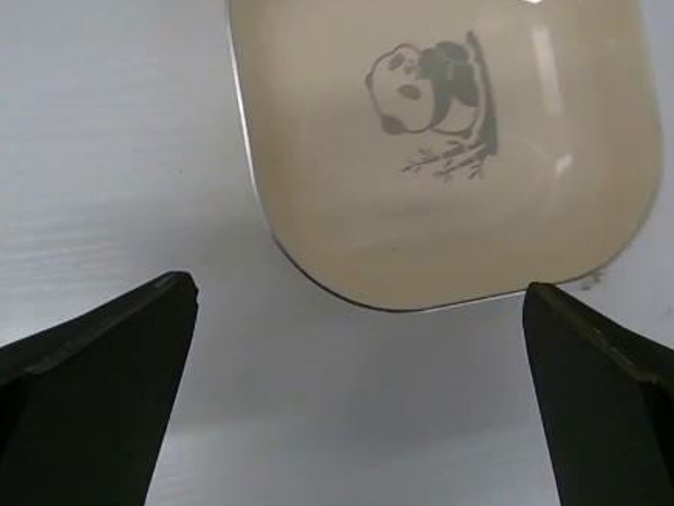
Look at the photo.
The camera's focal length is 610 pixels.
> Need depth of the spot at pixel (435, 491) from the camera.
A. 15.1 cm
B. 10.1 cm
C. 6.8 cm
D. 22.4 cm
D
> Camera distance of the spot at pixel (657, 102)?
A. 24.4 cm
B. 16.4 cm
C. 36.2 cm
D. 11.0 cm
A
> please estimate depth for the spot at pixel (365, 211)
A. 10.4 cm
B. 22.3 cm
B
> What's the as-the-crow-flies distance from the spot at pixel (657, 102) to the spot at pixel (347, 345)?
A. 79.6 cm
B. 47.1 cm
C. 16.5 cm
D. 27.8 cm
C
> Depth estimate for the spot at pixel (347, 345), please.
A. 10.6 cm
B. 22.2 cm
B
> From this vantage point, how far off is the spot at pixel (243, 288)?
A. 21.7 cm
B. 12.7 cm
A
